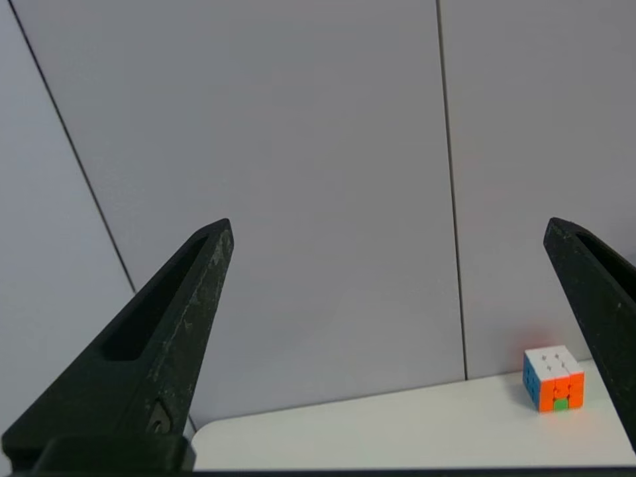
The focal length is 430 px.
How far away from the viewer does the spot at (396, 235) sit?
about 20.3 inches

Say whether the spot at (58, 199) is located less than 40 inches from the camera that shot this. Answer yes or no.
yes

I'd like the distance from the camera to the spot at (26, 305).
about 16.3 inches

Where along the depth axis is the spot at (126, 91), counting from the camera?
about 18.2 inches

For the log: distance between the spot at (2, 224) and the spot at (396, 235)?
about 15.5 inches

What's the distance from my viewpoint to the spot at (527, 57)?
about 17.0 inches

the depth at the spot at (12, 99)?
about 16.6 inches

